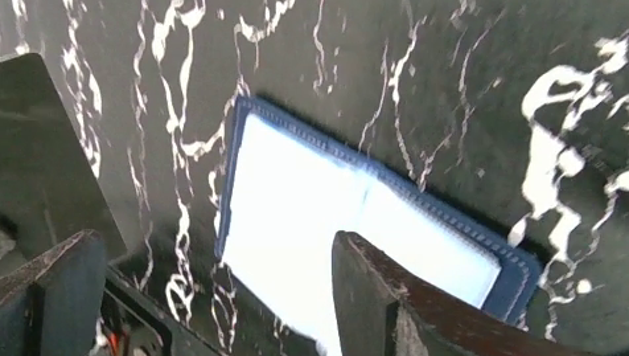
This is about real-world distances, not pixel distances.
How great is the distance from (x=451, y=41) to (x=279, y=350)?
194 mm

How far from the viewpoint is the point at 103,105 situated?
382 millimetres

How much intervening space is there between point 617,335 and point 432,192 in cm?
7.8

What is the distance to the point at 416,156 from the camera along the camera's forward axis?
0.773 feet

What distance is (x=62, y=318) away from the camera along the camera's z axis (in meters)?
0.110

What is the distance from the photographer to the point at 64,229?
191 mm

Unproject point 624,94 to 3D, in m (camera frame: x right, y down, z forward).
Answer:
(0.093, -0.025, 0.185)

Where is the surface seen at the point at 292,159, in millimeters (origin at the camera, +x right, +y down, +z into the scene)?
(-11, -9, 265)

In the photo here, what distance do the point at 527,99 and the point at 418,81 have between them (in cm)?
4.1

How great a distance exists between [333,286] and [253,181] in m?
0.149

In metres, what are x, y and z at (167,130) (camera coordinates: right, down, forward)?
(-0.090, -0.029, 0.339)

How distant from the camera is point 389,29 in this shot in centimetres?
23.0

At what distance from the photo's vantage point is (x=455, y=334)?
8.1cm

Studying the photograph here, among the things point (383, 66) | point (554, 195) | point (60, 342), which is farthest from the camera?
point (383, 66)

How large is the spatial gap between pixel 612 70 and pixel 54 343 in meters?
0.174

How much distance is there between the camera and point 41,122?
0.170 meters

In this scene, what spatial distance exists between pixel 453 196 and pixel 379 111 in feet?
0.148

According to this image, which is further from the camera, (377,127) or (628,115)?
(377,127)

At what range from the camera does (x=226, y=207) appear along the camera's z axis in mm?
316

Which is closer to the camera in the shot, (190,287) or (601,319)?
(601,319)

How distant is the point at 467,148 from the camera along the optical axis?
0.221 metres

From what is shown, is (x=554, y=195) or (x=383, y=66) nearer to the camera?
(x=554, y=195)

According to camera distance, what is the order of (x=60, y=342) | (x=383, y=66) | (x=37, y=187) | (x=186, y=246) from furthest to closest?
(x=186, y=246) > (x=383, y=66) > (x=37, y=187) > (x=60, y=342)
